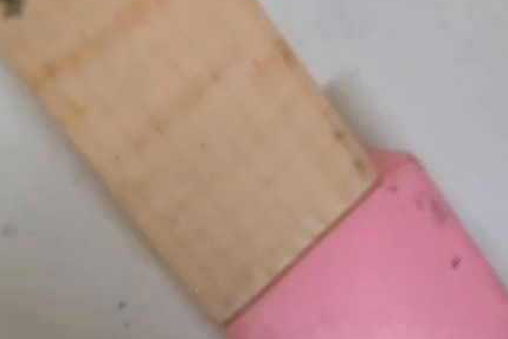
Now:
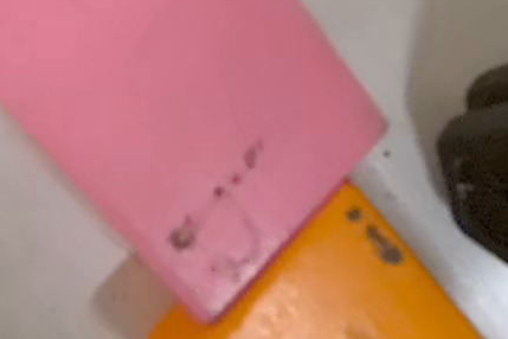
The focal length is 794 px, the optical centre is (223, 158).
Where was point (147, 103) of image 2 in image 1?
out of view
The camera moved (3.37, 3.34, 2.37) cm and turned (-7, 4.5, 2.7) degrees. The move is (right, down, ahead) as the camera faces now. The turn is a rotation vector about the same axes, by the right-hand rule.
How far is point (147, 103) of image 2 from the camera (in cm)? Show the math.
In image 1: out of view, so can't triangulate
Estimated depth ≈ 7.7 cm
